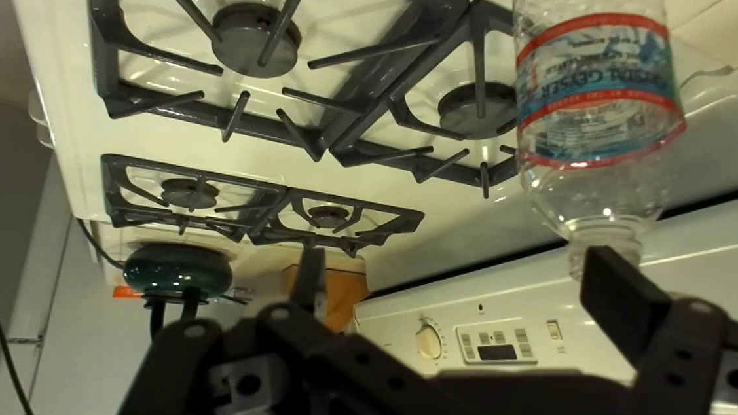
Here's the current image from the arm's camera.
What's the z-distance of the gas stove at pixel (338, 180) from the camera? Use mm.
Around 629mm.

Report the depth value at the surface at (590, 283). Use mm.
Around 156mm.

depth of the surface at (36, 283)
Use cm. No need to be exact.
Around 133cm.

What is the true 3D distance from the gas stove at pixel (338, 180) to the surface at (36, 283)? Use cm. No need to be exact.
Around 115cm.

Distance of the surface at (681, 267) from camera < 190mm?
No.

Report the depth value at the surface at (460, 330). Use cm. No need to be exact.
Around 67cm.

